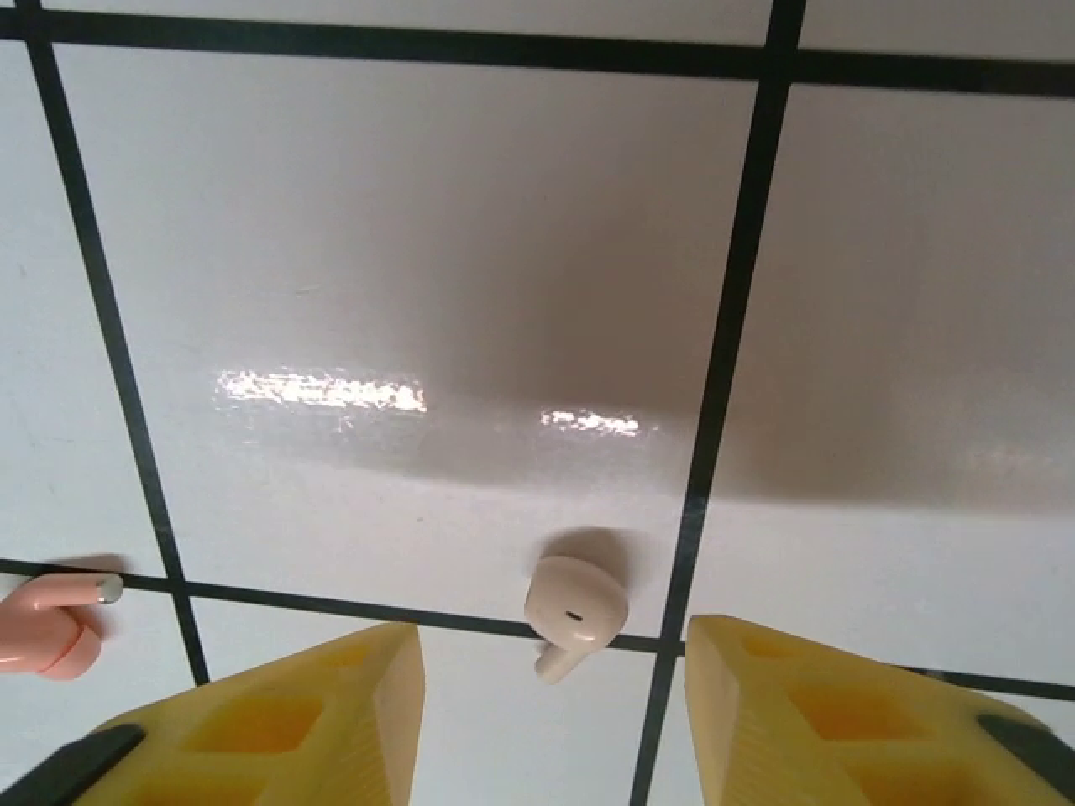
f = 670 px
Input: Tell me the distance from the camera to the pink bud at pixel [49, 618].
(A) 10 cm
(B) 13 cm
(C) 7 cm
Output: (B) 13 cm
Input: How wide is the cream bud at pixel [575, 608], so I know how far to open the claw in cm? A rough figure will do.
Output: 2 cm
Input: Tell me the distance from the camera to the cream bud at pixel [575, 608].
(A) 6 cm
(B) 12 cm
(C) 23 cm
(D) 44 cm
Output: (B) 12 cm
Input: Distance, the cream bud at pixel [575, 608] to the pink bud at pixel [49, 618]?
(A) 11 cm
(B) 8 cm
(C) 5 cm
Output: (A) 11 cm
